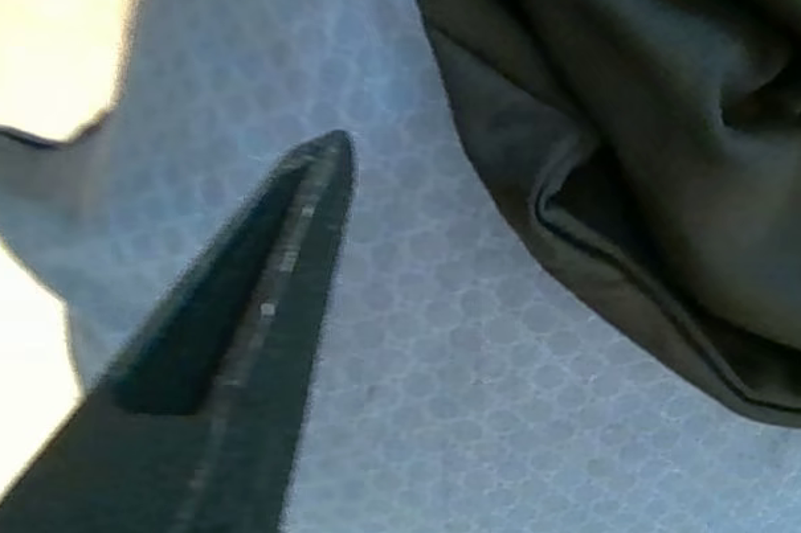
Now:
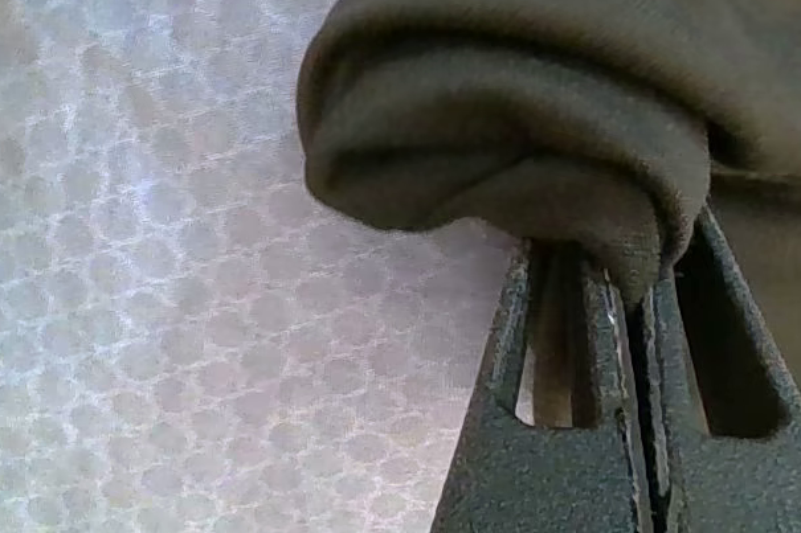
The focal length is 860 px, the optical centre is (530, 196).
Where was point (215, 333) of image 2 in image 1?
[427, 206]
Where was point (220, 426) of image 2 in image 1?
[422, 288]
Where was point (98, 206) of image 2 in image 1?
[346, 95]
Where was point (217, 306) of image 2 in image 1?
[432, 182]
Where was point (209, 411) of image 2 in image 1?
[415, 275]
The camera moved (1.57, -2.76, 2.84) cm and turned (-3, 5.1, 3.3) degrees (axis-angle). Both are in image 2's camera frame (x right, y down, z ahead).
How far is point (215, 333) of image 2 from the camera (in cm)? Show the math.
Same point in image 1: (427, 206)
Lens distortion: small
With the camera's turn undone = (427, 206) rotated by (3, -5.1, -3.3) degrees = (348, 169)
Disparity in y = 169 - 333 = -164 px
Pixels from centre = 169 - 196 = -27 px
Depth = (focal length * move down - pixels from centre * move ahead) / disparity = (860 * (-2.76) - (-27) * 2.84) / (-164) = (-2373.6 - (-76.68)) / (-164) = -2296.92 / (-164) = 14.0 cm
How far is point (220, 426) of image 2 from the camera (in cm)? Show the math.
Same point in image 1: (422, 288)
Lens distortion: small
With the camera's turn undone = (422, 288) rotated by (3, -5.1, -3.3) degrees = (348, 252)
Disparity in y = 252 - 426 = -174 px
Pixels from centre = 252 - 196 = 56 px
Depth = (focal length * move down - pixels from centre * move ahead) / disparity = (860 * (-2.76) - 56 * 2.84) / (-174) = (-2373.6 - 159.04) / (-174) = -2532.64 / (-174) = 14.6 cm
